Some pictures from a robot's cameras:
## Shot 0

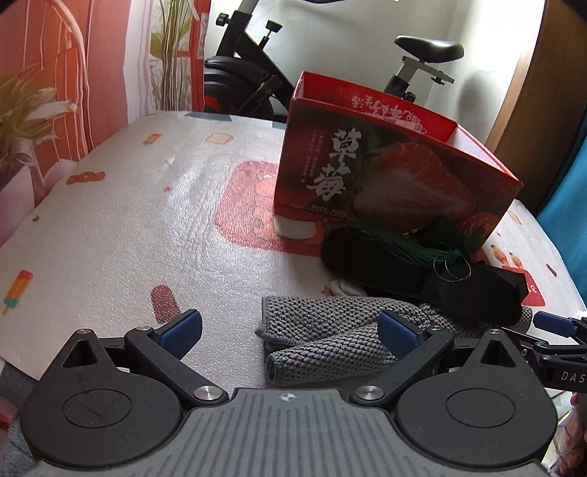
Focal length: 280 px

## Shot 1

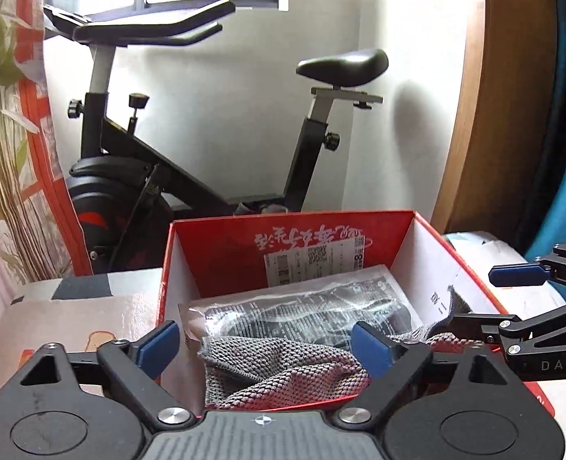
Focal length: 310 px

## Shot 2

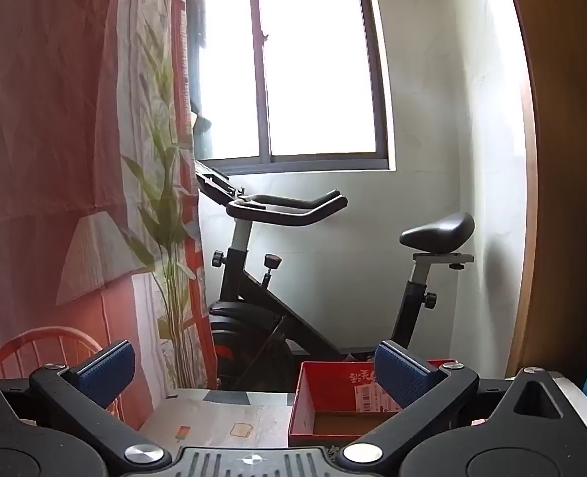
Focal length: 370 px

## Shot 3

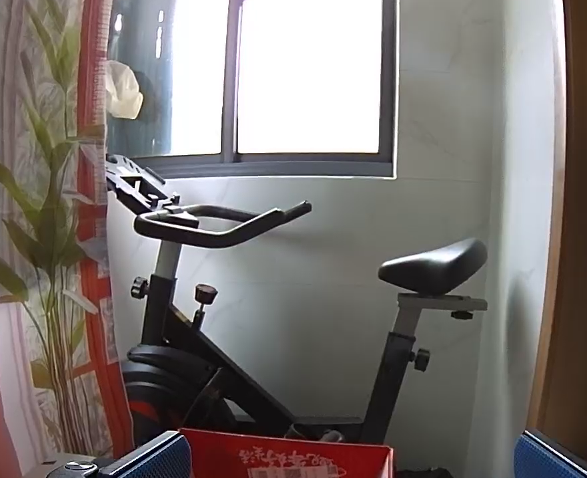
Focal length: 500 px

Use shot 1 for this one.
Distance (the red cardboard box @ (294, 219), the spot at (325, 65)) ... 54.2 cm
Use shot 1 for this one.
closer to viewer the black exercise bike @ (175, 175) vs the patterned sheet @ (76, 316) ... The patterned sheet
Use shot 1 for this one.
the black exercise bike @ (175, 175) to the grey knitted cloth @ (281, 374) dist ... 69.1 cm
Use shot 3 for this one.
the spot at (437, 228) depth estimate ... 133.8 cm
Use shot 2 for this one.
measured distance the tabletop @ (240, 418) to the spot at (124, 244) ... 42.1 cm
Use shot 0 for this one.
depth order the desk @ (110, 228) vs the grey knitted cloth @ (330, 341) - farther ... The desk
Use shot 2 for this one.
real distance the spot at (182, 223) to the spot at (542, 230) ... 90.0 cm
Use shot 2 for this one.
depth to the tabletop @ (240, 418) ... 70.0 cm
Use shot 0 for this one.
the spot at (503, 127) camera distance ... 53.7 cm
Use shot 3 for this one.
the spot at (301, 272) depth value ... 141.4 cm
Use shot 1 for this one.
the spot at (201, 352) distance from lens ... 19.8 cm
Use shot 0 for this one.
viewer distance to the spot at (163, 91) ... 52.4 cm
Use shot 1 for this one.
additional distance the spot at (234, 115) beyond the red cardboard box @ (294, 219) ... 64.8 cm
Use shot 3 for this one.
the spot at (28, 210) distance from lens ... 78.8 cm
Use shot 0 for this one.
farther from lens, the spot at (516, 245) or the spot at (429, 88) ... The spot at (429, 88)
